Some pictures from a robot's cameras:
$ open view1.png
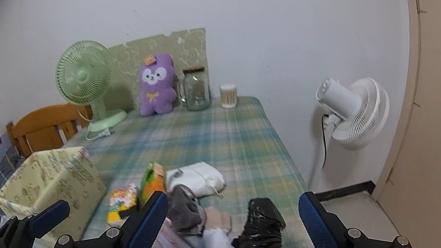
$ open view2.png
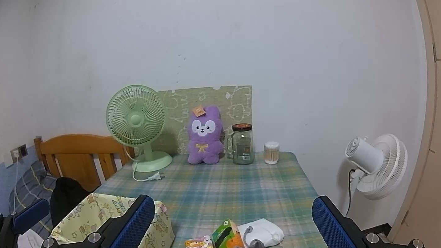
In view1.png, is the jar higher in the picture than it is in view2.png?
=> yes
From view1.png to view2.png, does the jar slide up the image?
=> no
